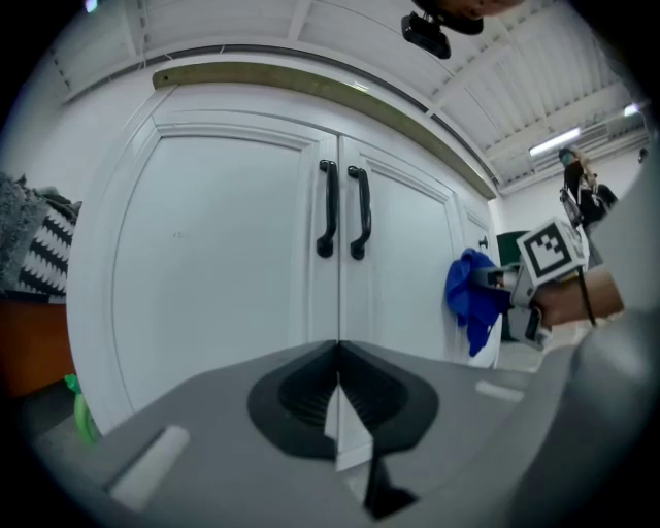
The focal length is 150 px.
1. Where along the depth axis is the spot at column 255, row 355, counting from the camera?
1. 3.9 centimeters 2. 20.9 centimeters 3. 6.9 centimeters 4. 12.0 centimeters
4
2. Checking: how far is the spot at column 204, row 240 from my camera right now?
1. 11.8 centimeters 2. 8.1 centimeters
1
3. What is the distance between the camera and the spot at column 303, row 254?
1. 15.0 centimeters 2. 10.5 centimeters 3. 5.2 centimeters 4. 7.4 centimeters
1
